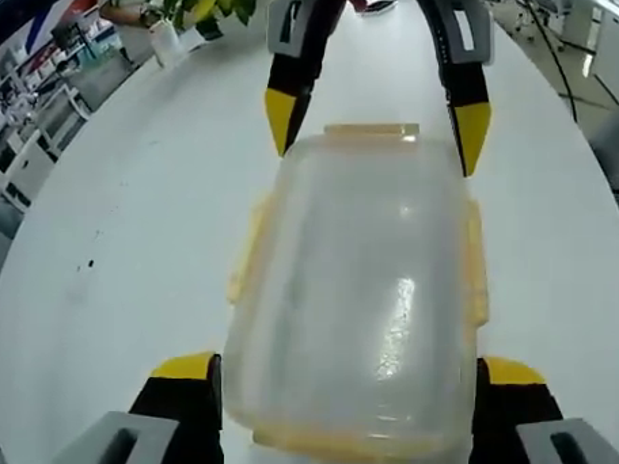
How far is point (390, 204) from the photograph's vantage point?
0.617 ft

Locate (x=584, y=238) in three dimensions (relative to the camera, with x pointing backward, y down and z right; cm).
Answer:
(-15.5, 0.6, 22.4)

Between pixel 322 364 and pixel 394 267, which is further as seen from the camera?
pixel 394 267

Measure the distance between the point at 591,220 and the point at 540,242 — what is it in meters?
0.069

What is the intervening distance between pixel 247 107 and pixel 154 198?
0.573ft

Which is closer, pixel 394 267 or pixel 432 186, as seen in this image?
pixel 394 267

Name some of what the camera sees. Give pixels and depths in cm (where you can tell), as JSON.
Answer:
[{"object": "yellow latches", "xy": [250, 251]}, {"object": "container", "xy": [354, 297], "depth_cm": 16.0}]

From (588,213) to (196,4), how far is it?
2.207 feet

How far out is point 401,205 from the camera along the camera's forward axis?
0.610ft

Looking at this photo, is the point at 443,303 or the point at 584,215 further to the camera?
the point at 584,215

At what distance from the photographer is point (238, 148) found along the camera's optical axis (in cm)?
31.8

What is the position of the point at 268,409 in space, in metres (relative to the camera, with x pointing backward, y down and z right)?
(-0.129, 0.092, -0.025)

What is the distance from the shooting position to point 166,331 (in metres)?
0.215

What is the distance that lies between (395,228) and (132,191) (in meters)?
0.349

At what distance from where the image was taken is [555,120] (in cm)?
22.6

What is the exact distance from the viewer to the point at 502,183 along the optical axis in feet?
0.672

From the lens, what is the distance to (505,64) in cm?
30.6

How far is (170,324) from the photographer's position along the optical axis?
218mm
